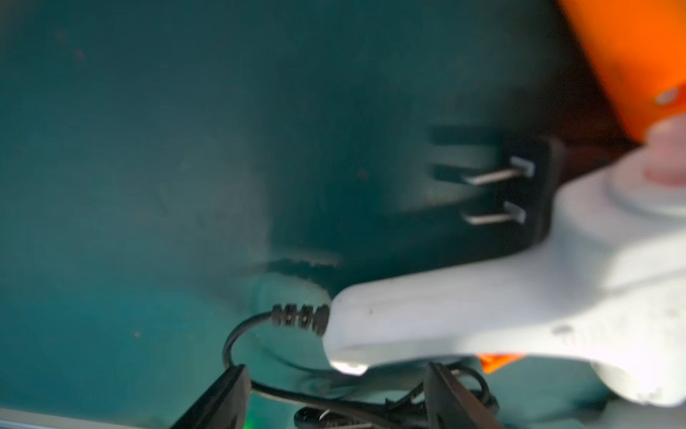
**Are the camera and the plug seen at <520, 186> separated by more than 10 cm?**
No.

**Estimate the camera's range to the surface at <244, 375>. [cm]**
About 9.0 cm.

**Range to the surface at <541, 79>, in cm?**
About 6.0 cm.

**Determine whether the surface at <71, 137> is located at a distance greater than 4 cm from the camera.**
Yes.

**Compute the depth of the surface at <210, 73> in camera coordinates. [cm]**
About 6.7 cm.

